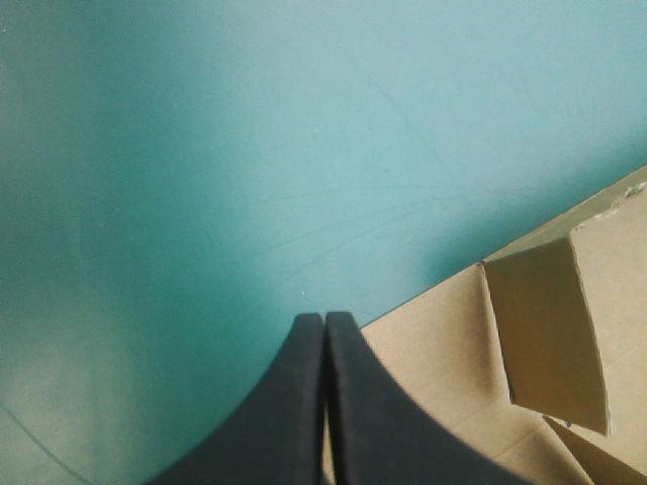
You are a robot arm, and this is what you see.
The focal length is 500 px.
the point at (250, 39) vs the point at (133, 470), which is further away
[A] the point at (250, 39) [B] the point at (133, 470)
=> [A] the point at (250, 39)
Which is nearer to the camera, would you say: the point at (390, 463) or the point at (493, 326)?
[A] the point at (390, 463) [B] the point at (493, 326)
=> [A] the point at (390, 463)
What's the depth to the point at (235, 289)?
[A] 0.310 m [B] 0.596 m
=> [A] 0.310 m
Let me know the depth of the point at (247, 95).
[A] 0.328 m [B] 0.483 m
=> [A] 0.328 m
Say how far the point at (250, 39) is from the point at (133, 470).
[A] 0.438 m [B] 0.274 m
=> [B] 0.274 m
